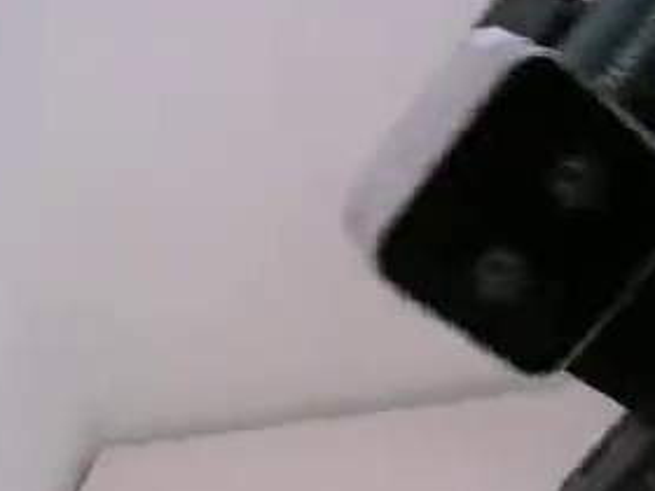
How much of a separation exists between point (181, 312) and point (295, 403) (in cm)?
16.4

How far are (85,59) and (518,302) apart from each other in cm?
83.7

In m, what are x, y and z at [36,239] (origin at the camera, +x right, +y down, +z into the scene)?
(-0.299, -0.003, 0.974)

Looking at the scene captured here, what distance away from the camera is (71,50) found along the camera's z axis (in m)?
0.914

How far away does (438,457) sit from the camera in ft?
2.955

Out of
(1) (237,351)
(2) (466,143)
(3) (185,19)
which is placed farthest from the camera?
(1) (237,351)

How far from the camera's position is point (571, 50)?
144 mm

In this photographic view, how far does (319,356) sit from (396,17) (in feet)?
1.196

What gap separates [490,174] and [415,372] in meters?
0.893

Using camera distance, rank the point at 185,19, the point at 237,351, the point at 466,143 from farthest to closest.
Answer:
the point at 237,351 > the point at 185,19 > the point at 466,143

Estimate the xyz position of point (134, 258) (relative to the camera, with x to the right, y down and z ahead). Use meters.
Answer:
(-0.200, 0.016, 0.980)

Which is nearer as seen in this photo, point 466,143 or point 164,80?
point 466,143

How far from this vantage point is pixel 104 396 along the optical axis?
40.61 inches

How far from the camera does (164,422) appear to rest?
40.99 inches

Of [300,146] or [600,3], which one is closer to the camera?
[600,3]

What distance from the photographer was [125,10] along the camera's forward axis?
90.1 centimetres

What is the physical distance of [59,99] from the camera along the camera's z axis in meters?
0.929

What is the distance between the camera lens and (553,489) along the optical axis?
81.0 cm

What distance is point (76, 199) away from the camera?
0.961 meters

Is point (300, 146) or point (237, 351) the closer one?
point (300, 146)

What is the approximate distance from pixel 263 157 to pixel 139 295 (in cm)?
20.3

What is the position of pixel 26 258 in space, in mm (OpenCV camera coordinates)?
(-308, 16, 971)

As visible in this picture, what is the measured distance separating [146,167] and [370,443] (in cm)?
36.4
